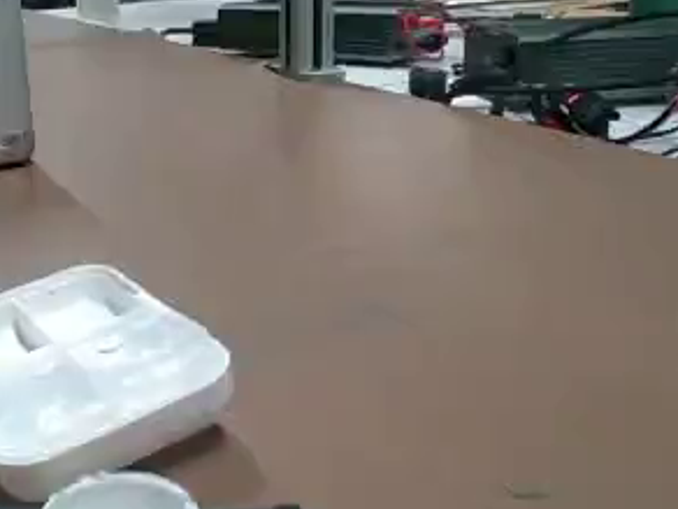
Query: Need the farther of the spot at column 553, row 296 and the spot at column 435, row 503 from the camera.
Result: spot at column 553, row 296
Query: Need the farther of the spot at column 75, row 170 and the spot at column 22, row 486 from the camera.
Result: spot at column 75, row 170
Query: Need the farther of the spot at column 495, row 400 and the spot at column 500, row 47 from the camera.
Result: spot at column 500, row 47
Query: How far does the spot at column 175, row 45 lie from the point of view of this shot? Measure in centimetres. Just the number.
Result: 113.2
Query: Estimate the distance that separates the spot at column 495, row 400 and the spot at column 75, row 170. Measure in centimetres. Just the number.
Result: 35.5
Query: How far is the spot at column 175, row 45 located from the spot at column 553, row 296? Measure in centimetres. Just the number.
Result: 85.8
